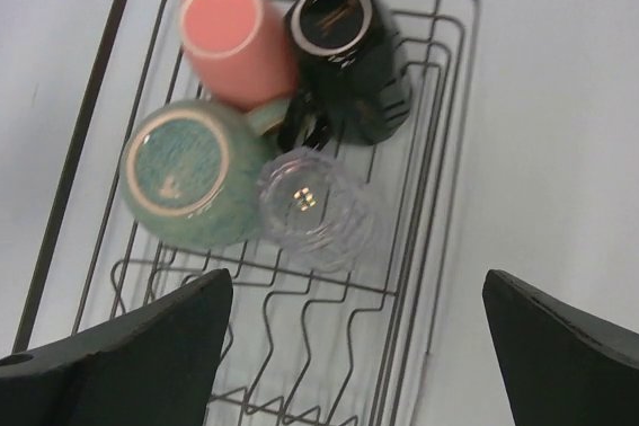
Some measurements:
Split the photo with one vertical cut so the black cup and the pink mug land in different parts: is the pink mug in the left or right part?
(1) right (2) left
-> (2)
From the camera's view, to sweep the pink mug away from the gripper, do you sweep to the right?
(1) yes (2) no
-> (2)
